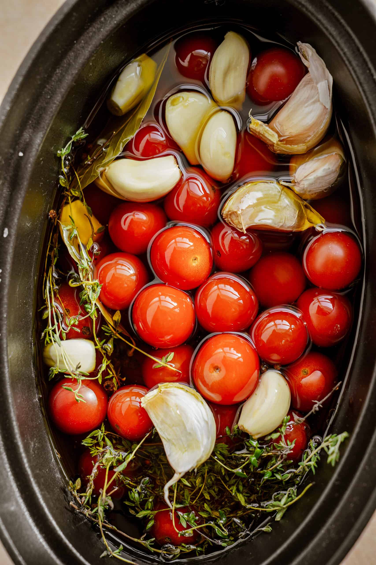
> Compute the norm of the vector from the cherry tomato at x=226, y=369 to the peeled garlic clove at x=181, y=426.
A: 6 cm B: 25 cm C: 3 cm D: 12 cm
C
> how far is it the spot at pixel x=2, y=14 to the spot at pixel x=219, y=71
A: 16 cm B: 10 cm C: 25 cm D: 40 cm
B
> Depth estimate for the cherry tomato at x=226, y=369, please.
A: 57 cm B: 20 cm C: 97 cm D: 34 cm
B
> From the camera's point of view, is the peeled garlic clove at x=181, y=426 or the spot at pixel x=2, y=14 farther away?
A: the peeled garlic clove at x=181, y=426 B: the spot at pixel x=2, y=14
B
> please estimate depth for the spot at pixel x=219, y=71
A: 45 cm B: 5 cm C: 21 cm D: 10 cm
C
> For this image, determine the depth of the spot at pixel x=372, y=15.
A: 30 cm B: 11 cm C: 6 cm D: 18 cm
D
